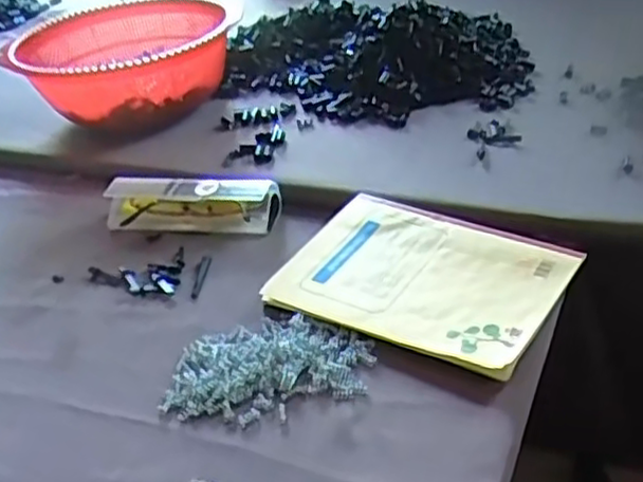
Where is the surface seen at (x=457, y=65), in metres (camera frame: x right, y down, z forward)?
(0.153, -0.198, 0.828)

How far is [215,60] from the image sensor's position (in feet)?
3.008

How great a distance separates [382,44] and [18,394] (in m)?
0.533

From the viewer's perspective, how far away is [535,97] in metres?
0.789

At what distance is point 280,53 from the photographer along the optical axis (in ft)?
3.119

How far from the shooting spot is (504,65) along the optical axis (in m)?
0.839

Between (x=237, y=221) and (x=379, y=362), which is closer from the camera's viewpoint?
(x=379, y=362)

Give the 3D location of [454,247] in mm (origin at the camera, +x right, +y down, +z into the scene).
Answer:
(106, 5, 580)

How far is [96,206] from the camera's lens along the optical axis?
0.755m

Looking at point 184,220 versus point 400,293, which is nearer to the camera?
point 400,293

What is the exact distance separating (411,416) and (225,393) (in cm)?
12.8

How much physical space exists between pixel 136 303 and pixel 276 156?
21.7cm

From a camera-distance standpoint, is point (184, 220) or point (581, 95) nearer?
point (184, 220)

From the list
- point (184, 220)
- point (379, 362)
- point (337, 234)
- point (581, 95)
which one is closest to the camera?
point (379, 362)

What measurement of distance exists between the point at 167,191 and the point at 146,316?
144 mm

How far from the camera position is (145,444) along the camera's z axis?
19.15 inches

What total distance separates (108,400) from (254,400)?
4.08 inches

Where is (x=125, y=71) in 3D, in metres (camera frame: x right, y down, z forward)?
(-0.189, -0.166, 0.774)

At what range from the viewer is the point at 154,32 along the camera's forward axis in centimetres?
98.6

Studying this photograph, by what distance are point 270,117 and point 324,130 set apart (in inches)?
2.49

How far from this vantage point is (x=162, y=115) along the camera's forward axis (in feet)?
2.746

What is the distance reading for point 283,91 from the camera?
886mm

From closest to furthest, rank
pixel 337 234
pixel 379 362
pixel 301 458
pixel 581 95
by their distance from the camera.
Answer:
pixel 301 458, pixel 379 362, pixel 337 234, pixel 581 95
